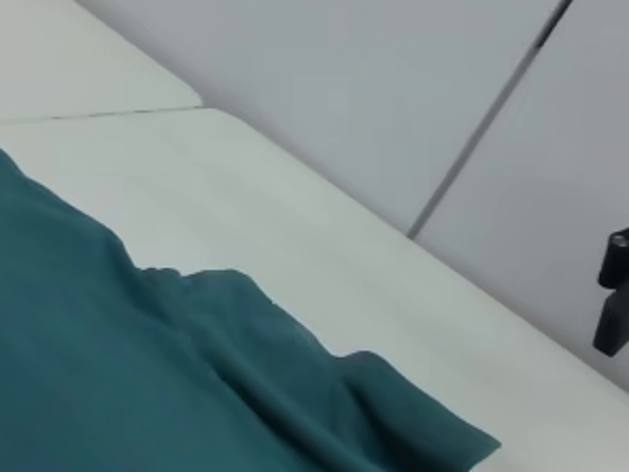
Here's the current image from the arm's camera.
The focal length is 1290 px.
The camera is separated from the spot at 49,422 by 485 mm.
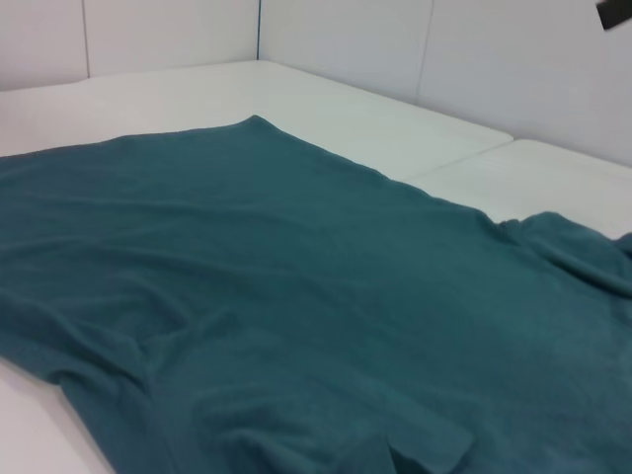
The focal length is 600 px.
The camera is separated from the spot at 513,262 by 548 mm.
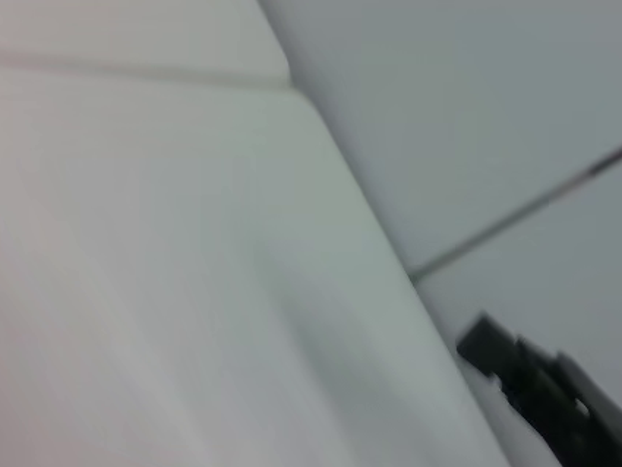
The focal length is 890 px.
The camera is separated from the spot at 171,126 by 563 mm.
